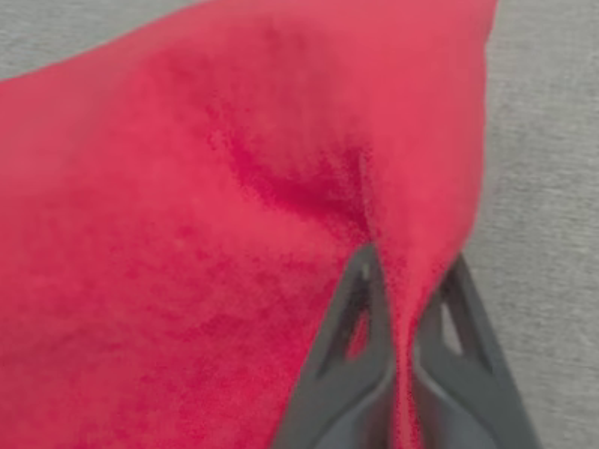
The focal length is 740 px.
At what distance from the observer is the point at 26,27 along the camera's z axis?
0.237 m

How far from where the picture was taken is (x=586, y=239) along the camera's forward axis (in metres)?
0.163

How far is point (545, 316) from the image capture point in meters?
0.154

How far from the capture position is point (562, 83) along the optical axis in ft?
0.633

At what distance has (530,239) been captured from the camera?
0.543ft

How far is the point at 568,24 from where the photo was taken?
0.682ft
